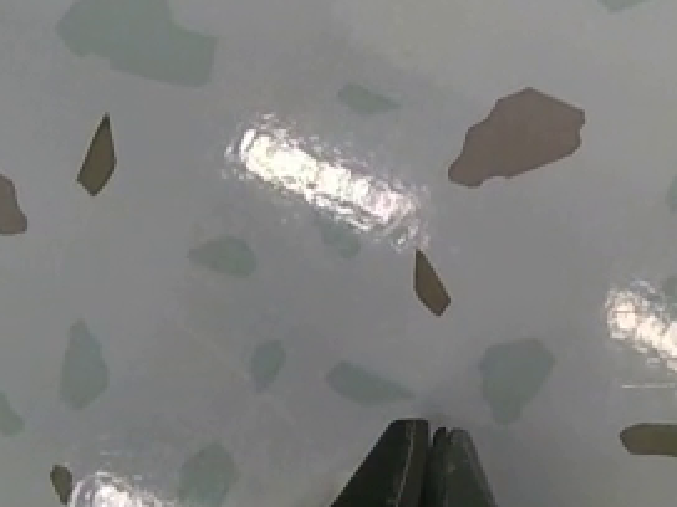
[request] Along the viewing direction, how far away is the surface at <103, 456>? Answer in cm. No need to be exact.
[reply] About 16 centimeters.
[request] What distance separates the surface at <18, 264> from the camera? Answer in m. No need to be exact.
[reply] Around 0.17 meters.
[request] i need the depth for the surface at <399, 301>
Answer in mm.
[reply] Around 156 millimeters.
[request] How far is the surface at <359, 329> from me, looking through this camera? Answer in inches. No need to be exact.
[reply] Close to 6 inches.
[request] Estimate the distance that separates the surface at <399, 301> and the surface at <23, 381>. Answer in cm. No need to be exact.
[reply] I'd say 6 centimeters.
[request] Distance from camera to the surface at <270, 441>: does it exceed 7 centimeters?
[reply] Yes
